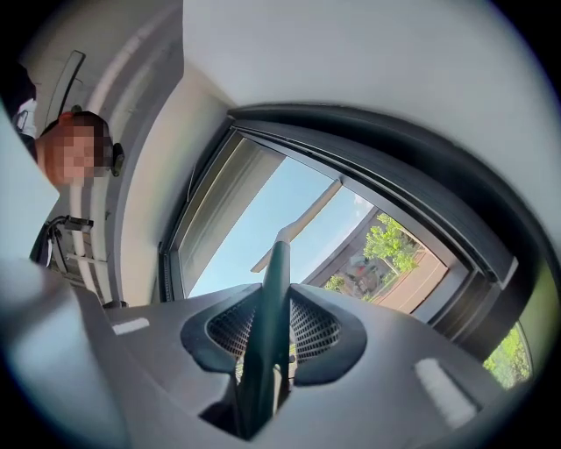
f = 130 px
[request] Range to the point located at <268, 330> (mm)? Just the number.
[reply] 77
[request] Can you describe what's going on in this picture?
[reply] This is a strongly curved, wide-angle view past a grey gripper toward a dark-framed window. Blue sky, a leafy green tree and part of a building show through the glass. A person with a blurred-out face is at the left, tilted sideways by the camera's angle.
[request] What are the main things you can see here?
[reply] A window, a person, a gripper, a green stick-like object, a tree and the sky.
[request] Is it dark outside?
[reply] No, it's bright daylight out there.
